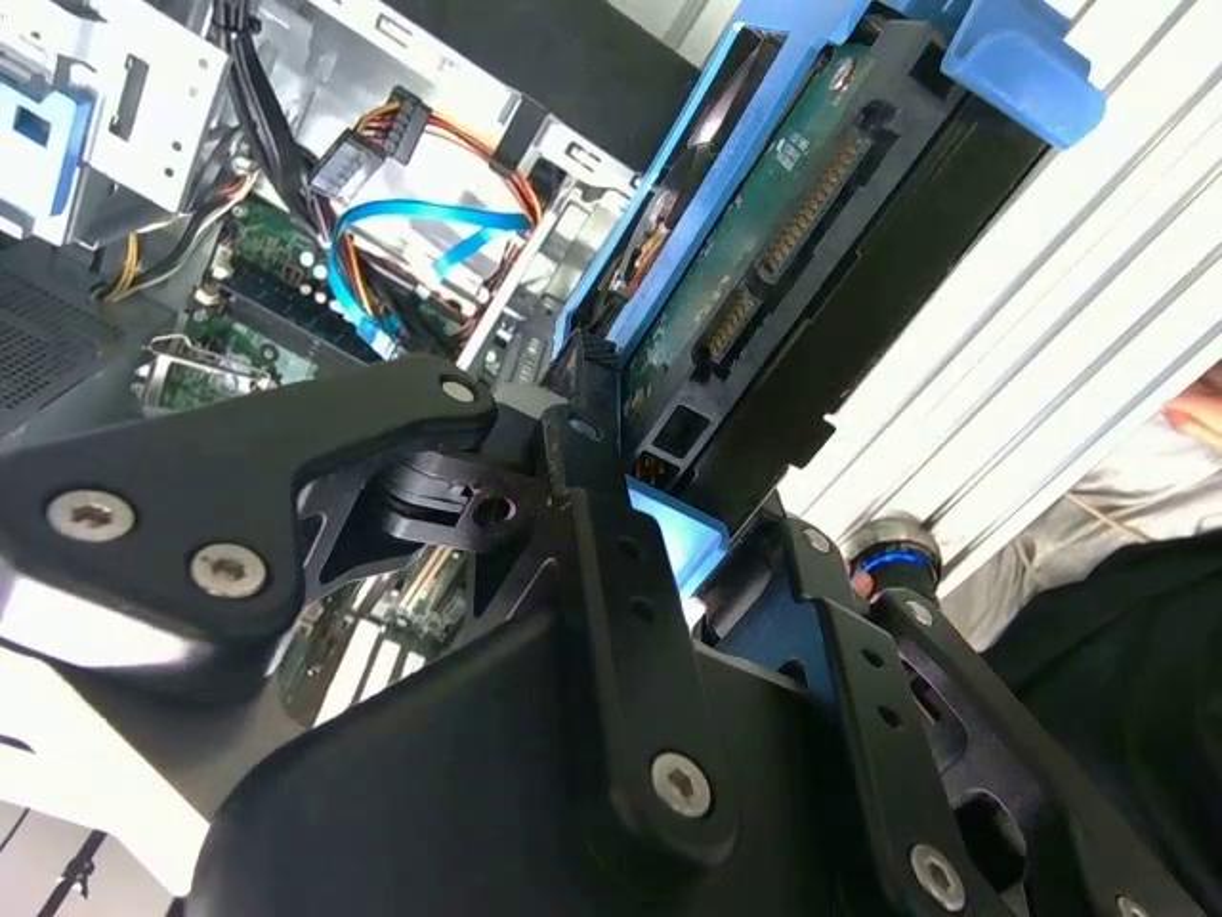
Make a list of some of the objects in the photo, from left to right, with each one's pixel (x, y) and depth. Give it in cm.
- green circuit board: [186, 386], 46.2 cm
- green circuit board: [266, 239], 42.2 cm
- blue flat cable: [487, 222], 32.3 cm
- green circuit board: [778, 184], 11.8 cm

